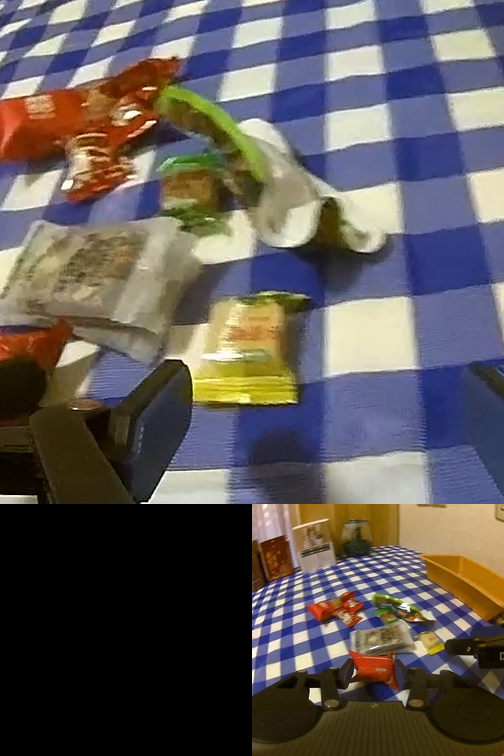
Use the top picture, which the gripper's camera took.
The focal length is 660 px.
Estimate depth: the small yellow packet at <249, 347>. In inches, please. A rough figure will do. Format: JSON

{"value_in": 8}

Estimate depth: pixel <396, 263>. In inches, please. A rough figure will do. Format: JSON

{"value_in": 9}

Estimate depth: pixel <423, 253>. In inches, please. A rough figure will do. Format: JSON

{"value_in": 9}

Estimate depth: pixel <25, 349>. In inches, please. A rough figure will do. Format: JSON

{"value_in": 8}

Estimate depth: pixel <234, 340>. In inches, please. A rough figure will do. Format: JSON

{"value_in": 8}

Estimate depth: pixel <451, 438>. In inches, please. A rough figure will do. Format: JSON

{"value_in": 7}

